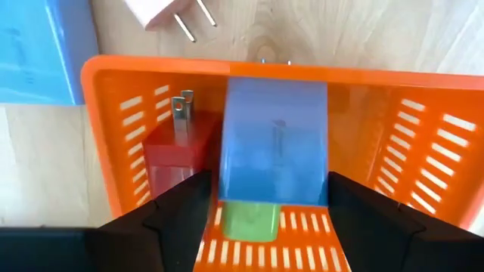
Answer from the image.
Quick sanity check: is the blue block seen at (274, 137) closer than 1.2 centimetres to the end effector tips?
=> nope
